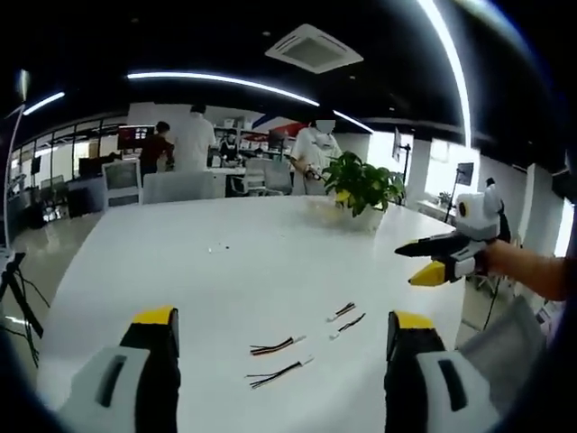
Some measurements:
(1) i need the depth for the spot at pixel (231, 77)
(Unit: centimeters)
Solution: Maybe 321.9 cm.
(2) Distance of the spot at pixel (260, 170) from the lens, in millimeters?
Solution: It's 2915 mm away.
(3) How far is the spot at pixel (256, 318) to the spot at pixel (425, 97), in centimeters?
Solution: That's roughly 488.2 cm.
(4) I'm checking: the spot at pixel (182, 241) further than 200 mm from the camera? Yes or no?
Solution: yes
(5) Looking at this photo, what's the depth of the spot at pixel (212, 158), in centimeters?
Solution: Looks like 491.4 cm.
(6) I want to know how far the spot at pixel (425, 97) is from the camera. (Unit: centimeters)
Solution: Roughly 263.0 cm from the viewpoint.
